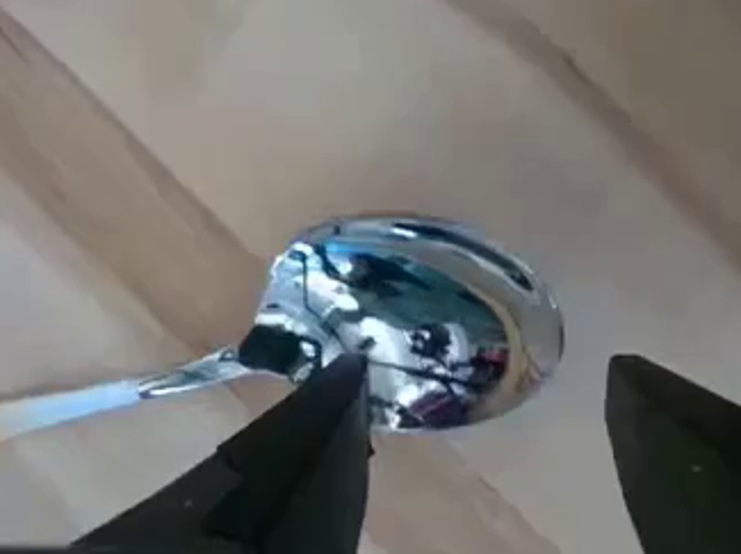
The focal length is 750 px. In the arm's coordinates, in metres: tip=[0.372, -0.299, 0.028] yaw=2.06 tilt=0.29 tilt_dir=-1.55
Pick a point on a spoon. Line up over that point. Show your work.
Spoon: at (411, 336)
Spot straight below the gripper: (517, 351)
Error right in the picture ≈ -0.018 m
Error up in the picture ≈ 0.003 m
Picture right, in the arm's axes = (cos(yaw), sin(yaw)) = (cos(2.06), sin(2.06)) = (-0.470, 0.883)
Picture up, in the arm's axes = (-sin(yaw), cos(yaw)) = (-0.883, -0.470)
Move = error right · picture right + error up · picture up = -0.018 · (-0.470, 0.883) + 0.003 · (-0.883, -0.470) = (0.006, -0.017) m
Goal = tip + move = (0.372, -0.299) + (0.006, -0.017) = (0.378, -0.316) m
Distance to move = √(0.006² + (-0.017)²) = 0.018 m
Lined up before moving (within 0.02 m)? 0.018 < 0.02, so yes
